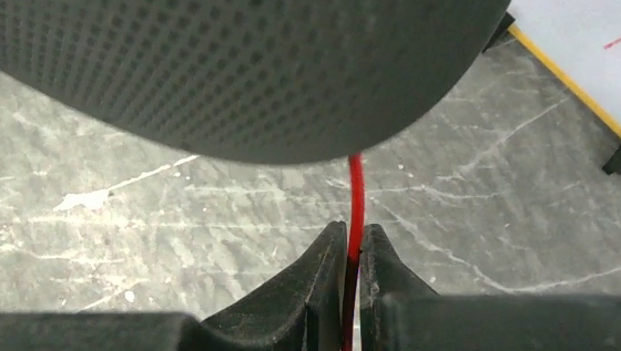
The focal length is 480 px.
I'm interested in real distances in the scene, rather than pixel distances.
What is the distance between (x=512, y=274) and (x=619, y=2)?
0.221 m

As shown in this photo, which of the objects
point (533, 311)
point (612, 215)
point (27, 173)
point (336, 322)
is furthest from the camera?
point (27, 173)

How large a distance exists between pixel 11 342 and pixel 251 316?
46mm

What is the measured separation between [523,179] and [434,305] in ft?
1.267

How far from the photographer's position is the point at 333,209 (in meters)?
0.382

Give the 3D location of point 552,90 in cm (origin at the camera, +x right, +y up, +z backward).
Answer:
(21.3, 7.5, -39.9)

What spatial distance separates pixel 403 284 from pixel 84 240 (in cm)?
34.9

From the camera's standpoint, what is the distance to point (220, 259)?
1.236 feet

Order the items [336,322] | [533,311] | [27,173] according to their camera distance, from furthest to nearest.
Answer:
[27,173] → [336,322] → [533,311]

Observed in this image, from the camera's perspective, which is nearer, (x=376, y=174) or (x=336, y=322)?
(x=336, y=322)

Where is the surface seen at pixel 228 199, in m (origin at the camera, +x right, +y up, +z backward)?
(-0.062, -0.019, -0.388)

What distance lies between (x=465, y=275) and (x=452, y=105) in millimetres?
143

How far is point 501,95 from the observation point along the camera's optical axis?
0.400m

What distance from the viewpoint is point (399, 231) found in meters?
0.375

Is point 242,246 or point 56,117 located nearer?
point 242,246

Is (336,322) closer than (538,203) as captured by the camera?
Yes

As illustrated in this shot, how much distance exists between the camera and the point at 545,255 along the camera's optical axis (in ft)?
1.195

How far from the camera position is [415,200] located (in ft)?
1.248

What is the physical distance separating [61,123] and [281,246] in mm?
203

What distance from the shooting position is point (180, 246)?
1.250ft

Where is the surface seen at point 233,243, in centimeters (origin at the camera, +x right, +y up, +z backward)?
(-5.8, -5.2, -37.9)

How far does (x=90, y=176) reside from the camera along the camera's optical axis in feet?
1.308

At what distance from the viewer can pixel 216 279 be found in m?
0.373
